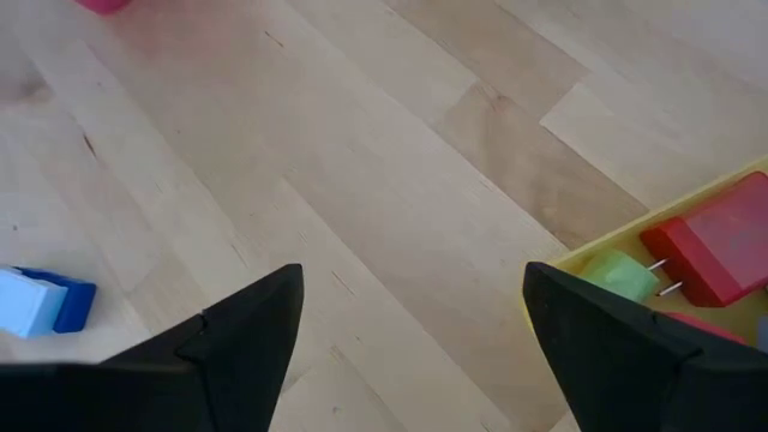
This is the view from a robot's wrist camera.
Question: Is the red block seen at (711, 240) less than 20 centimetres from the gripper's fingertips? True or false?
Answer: true

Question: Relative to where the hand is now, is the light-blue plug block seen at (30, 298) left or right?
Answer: left

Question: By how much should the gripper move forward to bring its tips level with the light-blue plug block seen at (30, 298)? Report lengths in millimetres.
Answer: 121 millimetres

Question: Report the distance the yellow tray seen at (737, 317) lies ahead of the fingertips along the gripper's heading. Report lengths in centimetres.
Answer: 7.3 centimetres

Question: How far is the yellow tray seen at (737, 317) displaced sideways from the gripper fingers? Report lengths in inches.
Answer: 6.8 inches right

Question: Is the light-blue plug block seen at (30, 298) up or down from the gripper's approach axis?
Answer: down

